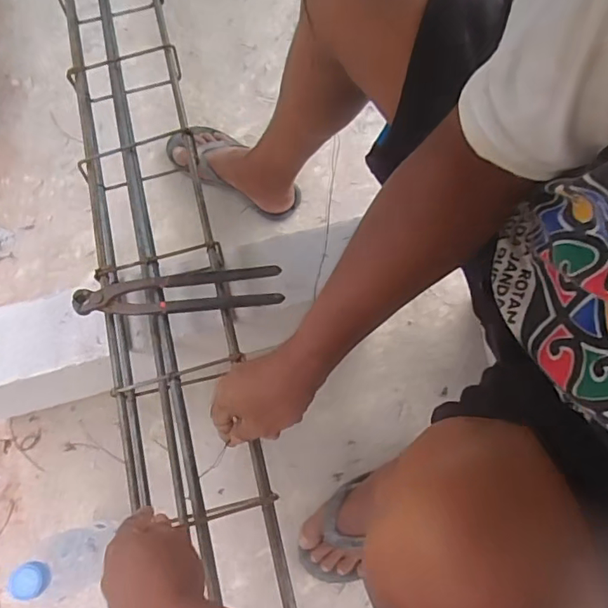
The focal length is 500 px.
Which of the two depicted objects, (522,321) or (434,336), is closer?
(522,321)

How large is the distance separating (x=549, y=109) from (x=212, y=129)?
71.4 centimetres

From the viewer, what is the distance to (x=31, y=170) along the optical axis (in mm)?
891

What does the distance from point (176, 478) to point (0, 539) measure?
0.386 metres

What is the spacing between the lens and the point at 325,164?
0.899 metres

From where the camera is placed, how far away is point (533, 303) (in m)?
0.378

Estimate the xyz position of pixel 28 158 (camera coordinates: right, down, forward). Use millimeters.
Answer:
(-522, -278, 902)

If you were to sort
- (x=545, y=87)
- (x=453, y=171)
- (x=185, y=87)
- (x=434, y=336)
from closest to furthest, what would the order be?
1. (x=545, y=87)
2. (x=453, y=171)
3. (x=434, y=336)
4. (x=185, y=87)

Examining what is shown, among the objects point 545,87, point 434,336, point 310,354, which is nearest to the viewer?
point 545,87

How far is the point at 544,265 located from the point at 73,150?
0.818 m

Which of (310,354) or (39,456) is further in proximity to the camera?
(39,456)

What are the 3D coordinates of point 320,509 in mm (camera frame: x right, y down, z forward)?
(19, 282, 724)

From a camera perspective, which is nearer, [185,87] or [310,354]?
[310,354]

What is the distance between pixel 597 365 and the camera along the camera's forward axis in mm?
319

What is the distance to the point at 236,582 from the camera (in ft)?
2.363

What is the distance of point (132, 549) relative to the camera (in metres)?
0.367

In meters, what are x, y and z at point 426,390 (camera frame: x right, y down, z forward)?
(0.186, 0.130, 0.803)

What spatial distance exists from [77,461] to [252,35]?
2.762 feet

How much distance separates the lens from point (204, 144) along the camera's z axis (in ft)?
2.834

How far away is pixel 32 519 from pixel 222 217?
1.777 ft

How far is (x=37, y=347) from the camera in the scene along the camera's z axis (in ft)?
1.941

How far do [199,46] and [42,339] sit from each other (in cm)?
65.5

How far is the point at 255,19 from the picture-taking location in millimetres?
977
